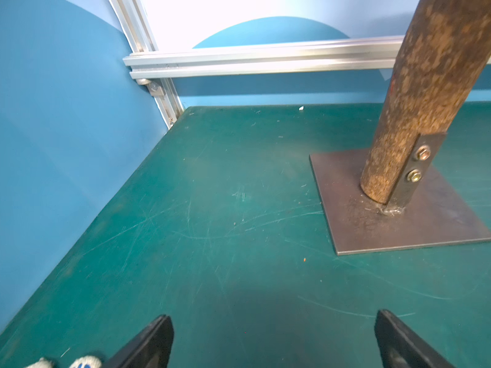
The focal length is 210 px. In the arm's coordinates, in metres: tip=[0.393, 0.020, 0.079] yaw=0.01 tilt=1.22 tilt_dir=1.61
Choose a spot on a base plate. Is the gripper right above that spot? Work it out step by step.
Base plate: pixel (427, 230)
Spot straight below the gripper: (278, 347)
Error right in the picture ≈ 0.138 m
Error up in the picture ≈ 0.082 m
Picture right, in the arm's axes = (cos(yaw), sin(yaw)) = (cos(0.01), sin(0.01)) = (1.000, 0.010)
Picture up, in the arm's axes = (-sin(yaw), cos(yaw)) = (-0.010, 1.000)
Move = error right × picture right + error up × picture up = 0.138 × (1.000, 0.010) + 0.082 × (-0.010, 1.000) = (0.137, 0.083) m
New position = tip + move = (0.393, 0.020) + (0.137, 0.083) = (0.530, 0.103) m
Distance to move = √(0.137² + 0.083²) = 0.160 m
Lined up (within 0.02 m)? 0.160 ≥ 0.02, so no
